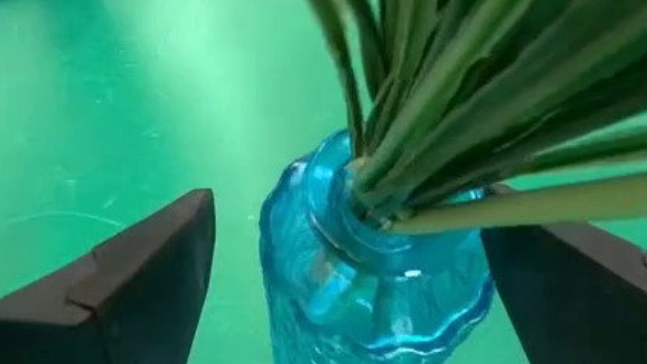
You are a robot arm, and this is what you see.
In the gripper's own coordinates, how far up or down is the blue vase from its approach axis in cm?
down 1.8 cm

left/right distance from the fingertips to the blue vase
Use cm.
right 0.9 cm

